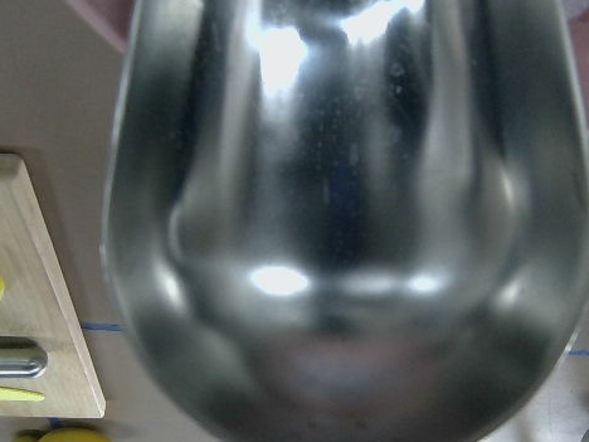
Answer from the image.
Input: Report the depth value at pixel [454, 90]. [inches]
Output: roughly 4.0 in
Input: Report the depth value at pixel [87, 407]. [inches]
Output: roughly 20.1 in
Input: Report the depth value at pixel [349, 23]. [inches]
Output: roughly 4.0 in
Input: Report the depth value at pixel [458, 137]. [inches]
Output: roughly 4.0 in
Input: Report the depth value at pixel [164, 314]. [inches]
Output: roughly 4.1 in
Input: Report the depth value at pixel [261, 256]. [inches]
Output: roughly 3.8 in
